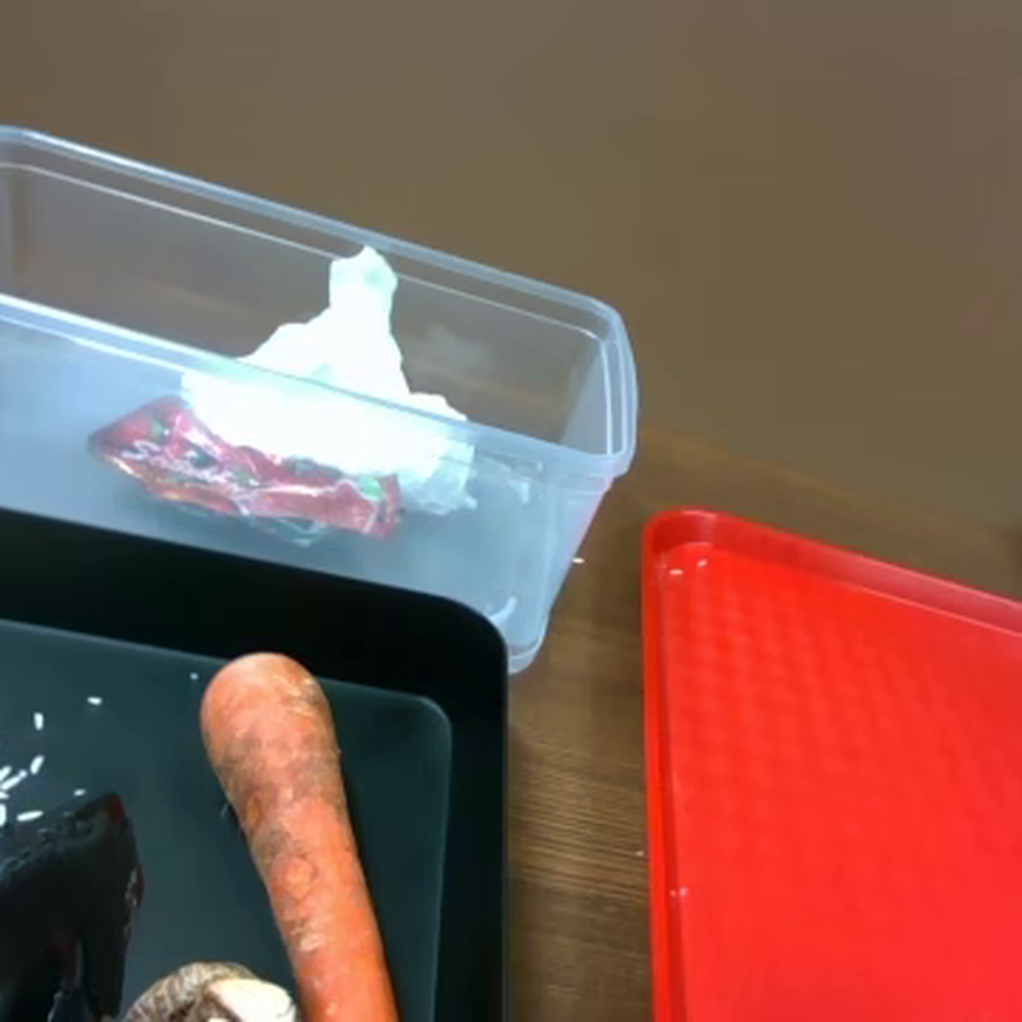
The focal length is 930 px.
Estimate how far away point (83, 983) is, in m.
0.085
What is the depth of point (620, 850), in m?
0.315
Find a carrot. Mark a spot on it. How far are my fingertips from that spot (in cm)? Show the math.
Where the fingertips would meet: pixel (582, 840), depth: about 9.5 cm
Carrot: pixel (265, 713), depth: about 27.2 cm
Ahead = object depth - fingertip depth = 27.2 - 9.5 = 17.7 cm
Right of the fingertips: about -9.6 cm
Down from the fingertips: about 2.5 cm
Straight-line distance = sqrt(ahead^2 + right^2 + down^2) = sqrt(17.7^2 + (-9.6)^2 + 2.5^2) = 20.3 cm
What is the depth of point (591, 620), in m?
0.421
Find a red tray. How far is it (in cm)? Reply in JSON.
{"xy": [884, 705], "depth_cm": 43.2}
